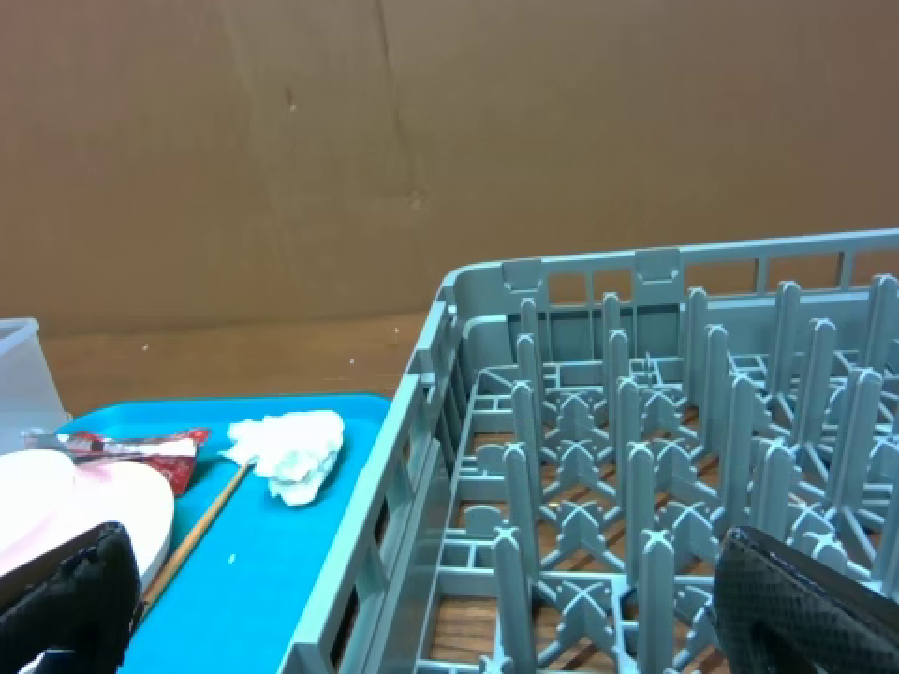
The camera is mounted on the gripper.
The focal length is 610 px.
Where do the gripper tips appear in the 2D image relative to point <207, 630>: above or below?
above
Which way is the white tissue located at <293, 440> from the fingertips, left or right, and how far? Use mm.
87 millimetres to the left
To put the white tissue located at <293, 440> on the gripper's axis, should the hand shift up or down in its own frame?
down
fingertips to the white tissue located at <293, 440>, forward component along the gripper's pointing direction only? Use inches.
10.3 inches
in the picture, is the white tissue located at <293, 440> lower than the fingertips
no
